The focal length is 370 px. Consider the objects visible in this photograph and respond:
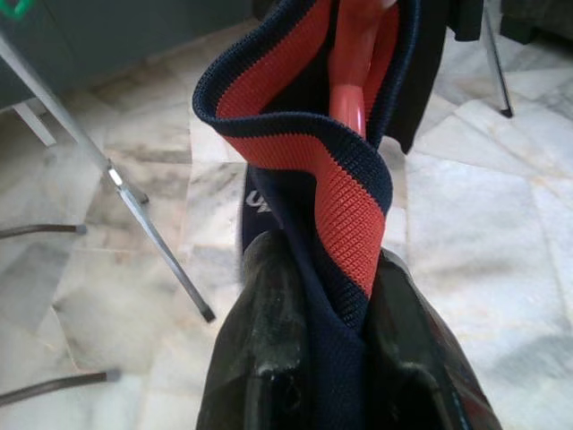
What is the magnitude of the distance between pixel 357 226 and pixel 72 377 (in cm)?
84.6

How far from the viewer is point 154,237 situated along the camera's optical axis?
0.728 m

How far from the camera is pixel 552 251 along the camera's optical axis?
31.24 inches

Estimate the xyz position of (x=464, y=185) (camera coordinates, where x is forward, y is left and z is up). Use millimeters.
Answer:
(916, -444, 75)

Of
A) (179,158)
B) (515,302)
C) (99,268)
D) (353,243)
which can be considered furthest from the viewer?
(179,158)

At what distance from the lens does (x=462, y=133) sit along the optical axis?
1.032 metres

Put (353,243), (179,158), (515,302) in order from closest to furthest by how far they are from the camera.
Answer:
(353,243) < (515,302) < (179,158)

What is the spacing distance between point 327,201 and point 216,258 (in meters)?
0.840

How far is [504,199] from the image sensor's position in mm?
880

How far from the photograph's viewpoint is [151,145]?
1144 mm

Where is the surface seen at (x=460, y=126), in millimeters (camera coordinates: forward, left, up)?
(1049, -498, 258)

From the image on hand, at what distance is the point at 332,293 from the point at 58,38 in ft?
3.864

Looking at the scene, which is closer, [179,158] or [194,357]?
[194,357]

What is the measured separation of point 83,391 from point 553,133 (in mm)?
1311

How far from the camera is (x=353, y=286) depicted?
0.061 meters

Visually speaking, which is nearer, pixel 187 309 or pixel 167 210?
pixel 187 309

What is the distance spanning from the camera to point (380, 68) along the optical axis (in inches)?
3.13

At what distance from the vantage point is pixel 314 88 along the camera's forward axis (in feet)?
0.272

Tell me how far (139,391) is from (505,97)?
1191 mm

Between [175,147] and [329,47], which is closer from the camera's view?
[329,47]

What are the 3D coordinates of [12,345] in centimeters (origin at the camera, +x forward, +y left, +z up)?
(80.6, 61.7, -28.9)

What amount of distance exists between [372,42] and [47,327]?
0.978 m

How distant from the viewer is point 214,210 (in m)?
0.960
